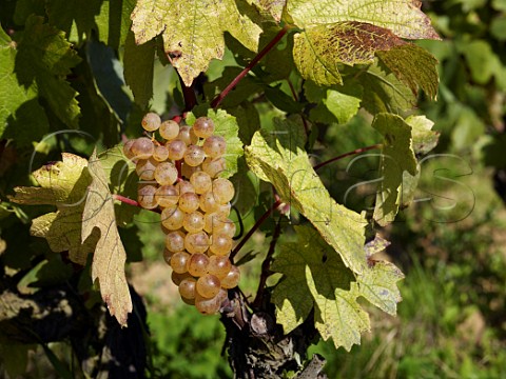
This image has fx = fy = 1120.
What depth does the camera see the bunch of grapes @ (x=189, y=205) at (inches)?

It's 30.0 in away.

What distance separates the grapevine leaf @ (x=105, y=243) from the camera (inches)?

Depth: 28.5 in.

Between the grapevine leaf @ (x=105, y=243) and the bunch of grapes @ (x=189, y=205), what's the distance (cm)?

I get 6.8 cm.

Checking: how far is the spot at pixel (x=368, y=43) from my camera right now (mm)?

739 mm from the camera.

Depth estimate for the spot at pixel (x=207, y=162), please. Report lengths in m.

Around 0.782 m.

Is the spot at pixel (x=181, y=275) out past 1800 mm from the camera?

no

